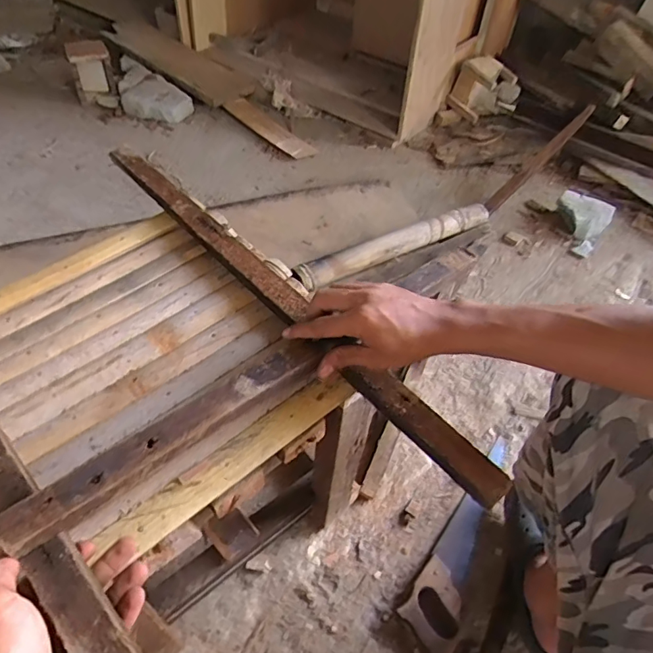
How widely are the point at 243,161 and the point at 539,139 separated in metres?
0.915

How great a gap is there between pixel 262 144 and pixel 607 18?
1358mm

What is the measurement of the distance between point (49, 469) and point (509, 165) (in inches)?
58.98

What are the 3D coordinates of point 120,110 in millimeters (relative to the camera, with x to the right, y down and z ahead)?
(-669, -700, 1596)

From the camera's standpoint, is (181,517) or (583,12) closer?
(181,517)

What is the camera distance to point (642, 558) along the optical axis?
411 mm

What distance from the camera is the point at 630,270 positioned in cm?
127.7

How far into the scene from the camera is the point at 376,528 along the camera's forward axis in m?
0.822

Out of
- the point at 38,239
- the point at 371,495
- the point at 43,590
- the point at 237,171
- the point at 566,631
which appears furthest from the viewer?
the point at 237,171

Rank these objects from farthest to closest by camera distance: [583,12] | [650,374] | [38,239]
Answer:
[583,12] → [38,239] → [650,374]

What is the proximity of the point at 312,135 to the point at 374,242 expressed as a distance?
615 millimetres

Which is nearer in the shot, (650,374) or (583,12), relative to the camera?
(650,374)

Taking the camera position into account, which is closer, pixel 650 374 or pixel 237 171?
pixel 650 374

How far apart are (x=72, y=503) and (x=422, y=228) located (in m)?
1.034

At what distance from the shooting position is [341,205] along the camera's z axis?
1.304 meters

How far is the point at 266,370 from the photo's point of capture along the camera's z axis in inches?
17.40

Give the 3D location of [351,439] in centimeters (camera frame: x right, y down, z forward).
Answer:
(2.9, 13.6, 58.7)

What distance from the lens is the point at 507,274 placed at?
4.098 feet

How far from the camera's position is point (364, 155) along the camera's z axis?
4.949 feet

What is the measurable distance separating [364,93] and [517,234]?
76.0cm

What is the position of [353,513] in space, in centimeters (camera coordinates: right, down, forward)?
(4.6, 31.5, 81.9)

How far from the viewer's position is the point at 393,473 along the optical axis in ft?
2.846

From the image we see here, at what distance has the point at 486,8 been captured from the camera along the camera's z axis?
1.523 meters
